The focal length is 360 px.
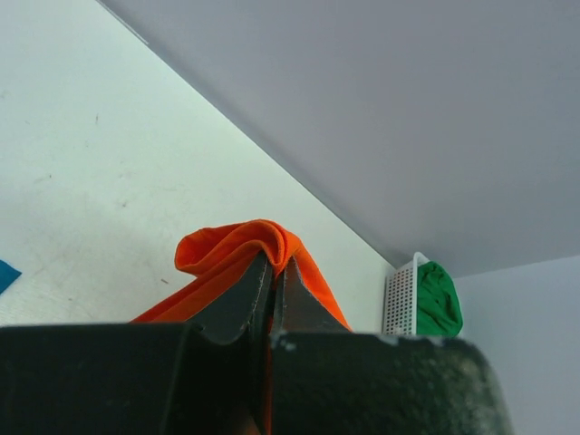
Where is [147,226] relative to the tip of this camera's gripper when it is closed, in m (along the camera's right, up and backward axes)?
(-0.201, 0.011, -0.371)

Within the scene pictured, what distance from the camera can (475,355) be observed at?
0.106ft

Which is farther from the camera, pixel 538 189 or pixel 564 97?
pixel 538 189

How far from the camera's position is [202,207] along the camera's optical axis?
60.0cm

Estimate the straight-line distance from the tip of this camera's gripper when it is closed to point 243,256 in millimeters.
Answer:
15

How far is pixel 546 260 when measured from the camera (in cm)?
88.9

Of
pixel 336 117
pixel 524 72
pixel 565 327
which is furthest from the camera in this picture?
pixel 565 327

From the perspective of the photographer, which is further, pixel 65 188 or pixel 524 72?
pixel 524 72

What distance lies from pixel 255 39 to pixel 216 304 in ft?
1.919

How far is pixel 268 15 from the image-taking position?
0.543 m

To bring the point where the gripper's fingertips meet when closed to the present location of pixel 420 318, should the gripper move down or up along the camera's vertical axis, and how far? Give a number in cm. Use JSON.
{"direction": "down", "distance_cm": 21.3}

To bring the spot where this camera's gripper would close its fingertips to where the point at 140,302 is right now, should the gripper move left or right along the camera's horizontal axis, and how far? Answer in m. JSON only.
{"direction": "left", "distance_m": 0.196}

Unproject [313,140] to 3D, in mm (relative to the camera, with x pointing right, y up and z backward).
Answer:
(51, 166, -725)

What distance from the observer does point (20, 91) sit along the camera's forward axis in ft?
1.491

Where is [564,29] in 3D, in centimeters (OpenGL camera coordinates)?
(36.5, 25.4, -46.6)

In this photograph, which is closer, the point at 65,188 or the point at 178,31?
the point at 65,188

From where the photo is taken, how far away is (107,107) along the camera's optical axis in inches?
20.97

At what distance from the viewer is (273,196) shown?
28.96 inches

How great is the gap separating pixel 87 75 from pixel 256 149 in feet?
1.063

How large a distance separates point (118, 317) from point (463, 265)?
0.886 m

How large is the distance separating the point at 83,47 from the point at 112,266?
339mm

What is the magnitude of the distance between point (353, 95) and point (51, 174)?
47.9cm

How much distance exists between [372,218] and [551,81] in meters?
0.460

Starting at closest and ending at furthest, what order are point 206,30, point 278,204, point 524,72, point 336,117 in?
point 524,72, point 206,30, point 336,117, point 278,204

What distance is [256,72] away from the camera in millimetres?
627

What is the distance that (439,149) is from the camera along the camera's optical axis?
67.1 centimetres

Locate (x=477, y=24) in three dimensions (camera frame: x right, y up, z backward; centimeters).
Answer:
(26.1, 27.2, -48.6)
